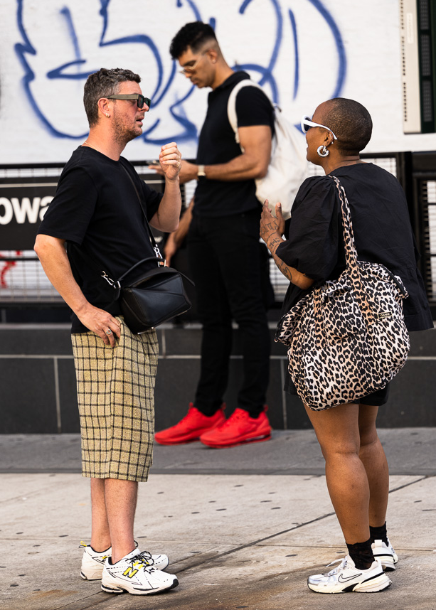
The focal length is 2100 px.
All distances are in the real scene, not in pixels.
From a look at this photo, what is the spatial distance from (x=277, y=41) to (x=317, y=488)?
550 centimetres

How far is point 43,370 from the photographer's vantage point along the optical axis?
13.7m

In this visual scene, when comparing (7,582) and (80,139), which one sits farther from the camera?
(80,139)

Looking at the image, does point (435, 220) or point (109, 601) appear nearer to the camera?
point (109, 601)

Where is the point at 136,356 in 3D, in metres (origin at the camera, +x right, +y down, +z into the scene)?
(-0.30, 0.19, 7.73)

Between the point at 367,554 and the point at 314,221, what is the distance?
1214mm

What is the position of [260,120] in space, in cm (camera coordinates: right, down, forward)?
(24, -103, 1167)

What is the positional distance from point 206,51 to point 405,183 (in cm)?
158

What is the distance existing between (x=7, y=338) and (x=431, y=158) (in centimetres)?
317

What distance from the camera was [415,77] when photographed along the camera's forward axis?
497 inches

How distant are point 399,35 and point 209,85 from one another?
2.78 meters

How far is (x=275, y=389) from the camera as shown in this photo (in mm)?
12816

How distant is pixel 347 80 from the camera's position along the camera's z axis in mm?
14650

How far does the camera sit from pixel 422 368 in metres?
12.2

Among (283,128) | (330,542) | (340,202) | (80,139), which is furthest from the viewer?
(80,139)

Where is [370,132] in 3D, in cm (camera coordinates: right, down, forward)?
(53, -60, 732)

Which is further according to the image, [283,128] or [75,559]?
[283,128]

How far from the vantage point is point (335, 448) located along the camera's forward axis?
7102 mm

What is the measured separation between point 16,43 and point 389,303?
31.4 feet

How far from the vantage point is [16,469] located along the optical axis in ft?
39.1

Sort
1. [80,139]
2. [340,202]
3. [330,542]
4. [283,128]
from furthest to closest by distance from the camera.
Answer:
[80,139] > [283,128] > [330,542] > [340,202]

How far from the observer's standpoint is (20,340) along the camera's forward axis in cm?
1379

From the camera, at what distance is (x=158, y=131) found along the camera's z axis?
15465 mm
